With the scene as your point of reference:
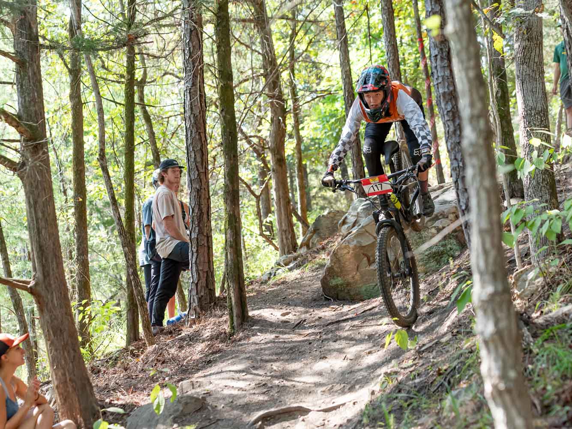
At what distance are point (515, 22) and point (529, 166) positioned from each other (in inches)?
68.3

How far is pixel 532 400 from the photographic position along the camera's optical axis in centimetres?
263

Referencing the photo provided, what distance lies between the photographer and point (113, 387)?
19.4 ft

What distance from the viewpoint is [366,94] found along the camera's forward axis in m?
5.55

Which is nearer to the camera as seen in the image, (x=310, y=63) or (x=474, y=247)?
(x=474, y=247)

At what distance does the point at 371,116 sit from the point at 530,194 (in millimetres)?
1863

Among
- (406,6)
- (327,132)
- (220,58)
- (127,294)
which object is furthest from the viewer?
(327,132)

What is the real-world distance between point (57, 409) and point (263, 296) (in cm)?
392

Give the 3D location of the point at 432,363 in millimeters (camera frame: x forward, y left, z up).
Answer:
(3900, -1127, -1143)

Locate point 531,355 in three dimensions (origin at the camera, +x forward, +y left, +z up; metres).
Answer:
(3.07, -1.49, -0.85)

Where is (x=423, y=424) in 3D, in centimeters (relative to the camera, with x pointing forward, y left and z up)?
(308, -83, -128)

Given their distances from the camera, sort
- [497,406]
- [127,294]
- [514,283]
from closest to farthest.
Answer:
[497,406] → [514,283] → [127,294]

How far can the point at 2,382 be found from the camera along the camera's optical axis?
430 centimetres

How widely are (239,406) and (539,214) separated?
10.4ft

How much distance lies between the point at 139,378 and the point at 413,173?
157 inches

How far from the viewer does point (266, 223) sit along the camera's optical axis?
1786 cm

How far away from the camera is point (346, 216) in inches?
337

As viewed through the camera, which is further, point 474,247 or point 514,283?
point 514,283

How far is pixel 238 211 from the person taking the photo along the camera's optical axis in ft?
21.9

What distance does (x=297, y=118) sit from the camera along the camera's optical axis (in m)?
14.7

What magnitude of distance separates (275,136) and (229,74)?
17.4 feet

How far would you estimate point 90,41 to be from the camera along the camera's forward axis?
5.75 metres

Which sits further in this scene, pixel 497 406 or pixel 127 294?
pixel 127 294
